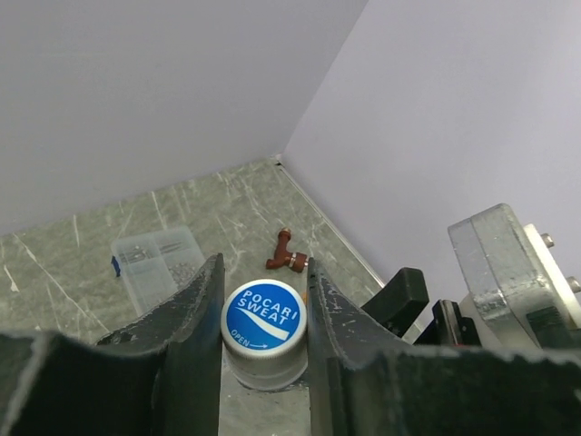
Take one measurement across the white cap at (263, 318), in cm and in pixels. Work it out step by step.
Actual size: about 3.7 cm
Edges: (263, 279), (264, 390)
Apparent size = sqrt((264 - 263)^2 + (390 - 279)^2) = 111 px
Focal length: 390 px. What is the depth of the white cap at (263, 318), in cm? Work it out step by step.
Distance = focal length * actual size / apparent size = 390 * 3.7 / 111 = 13.0 cm
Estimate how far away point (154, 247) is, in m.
0.642
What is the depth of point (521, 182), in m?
0.677
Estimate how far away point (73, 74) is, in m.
0.478
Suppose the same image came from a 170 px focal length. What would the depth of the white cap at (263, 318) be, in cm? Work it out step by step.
Distance = focal length * actual size / apparent size = 170 * 3.7 / 111 = 5.7 cm
